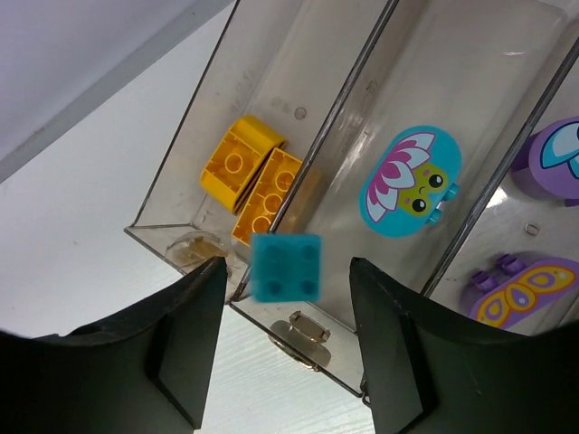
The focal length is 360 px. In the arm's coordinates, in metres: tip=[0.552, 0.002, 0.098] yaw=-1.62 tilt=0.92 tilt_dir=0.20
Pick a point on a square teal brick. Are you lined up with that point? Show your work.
Square teal brick: pixel (287, 266)
Spot straight below the gripper: (286, 265)
Offset right in the picture: about 0.002 m
Offset up in the picture: about 0.000 m
Picture right, in the arm's axes = (cos(yaw), sin(yaw)) = (cos(-1.62), sin(-1.62)) = (-0.049, -0.999)
Picture up, in the arm's axes = (-sin(yaw), cos(yaw)) = (0.999, -0.049)
Move = offset right * picture right + offset up * picture up = 0.002 * (-0.049, -0.999) + 0.000 * (0.999, -0.049) = (0.000, -0.002) m
New position = tip + move = (0.552, 0.002) + (0.000, -0.002) = (0.552, 0.000) m
Length of the move = sqrt(0.000^2 + (-0.002)^2) = 0.002 m
Lined up (within 0.02 m)? 0.002 < 0.02, so yes
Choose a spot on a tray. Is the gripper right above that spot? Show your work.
Tray: pixel (272, 54)
Spot straight below the gripper: (286, 265)
Offset right in the picture: about -0.039 m
Offset up in the picture: about 0.135 m
Picture right, in the arm's axes = (cos(yaw), sin(yaw)) = (cos(-1.62), sin(-1.62)) = (-0.049, -0.999)
Picture up, in the arm's axes = (-sin(yaw), cos(yaw)) = (0.999, -0.049)
Move = offset right * picture right + offset up * picture up = -0.039 * (-0.049, -0.999) + 0.135 * (0.999, -0.049) = (0.137, 0.032) m
New position = tip + move = (0.552, 0.002) + (0.137, 0.032) = (0.689, 0.034) m
Length of the move = sqrt(0.137^2 + 0.032^2) = 0.141 m
Lined up (within 0.02 m)? 0.141 >= 0.02, so no
